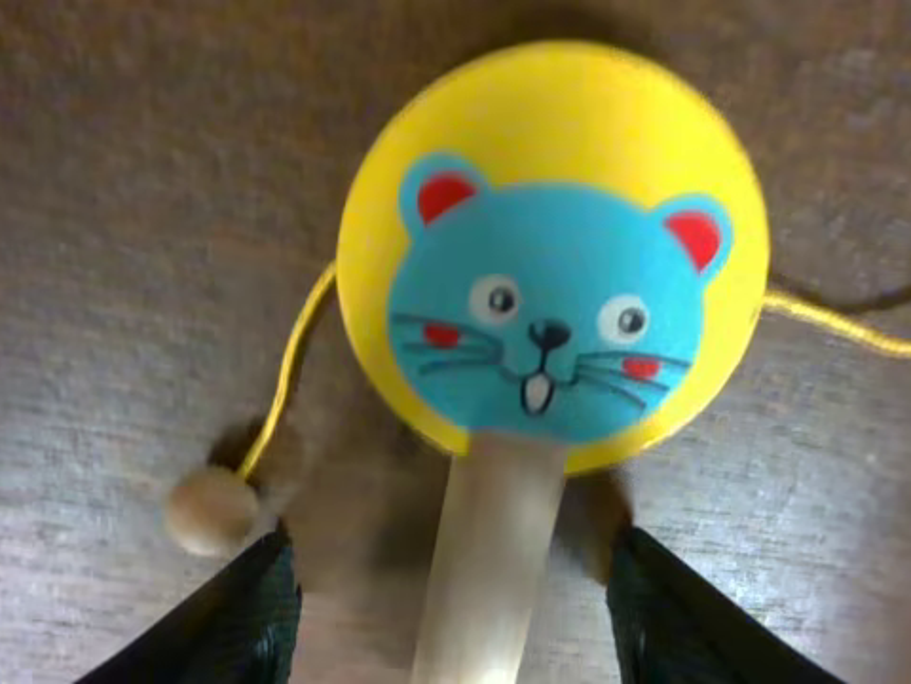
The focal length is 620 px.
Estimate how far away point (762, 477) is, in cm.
9.3
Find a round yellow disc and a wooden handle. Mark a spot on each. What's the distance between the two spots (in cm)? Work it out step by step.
Round yellow disc: pixel (557, 234), depth ≈ 6.9 cm
Wooden handle: pixel (505, 481), depth ≈ 7.7 cm
Difference in the image plane ≈ 3.0 cm
Depth difference = 7.7 - 6.9 = 0.8 cm
Distance = √(difference in the image plane² + depth difference²) = √(3.0² + 0.8²) = 3.1 cm
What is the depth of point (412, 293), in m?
0.072
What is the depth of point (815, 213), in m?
0.080
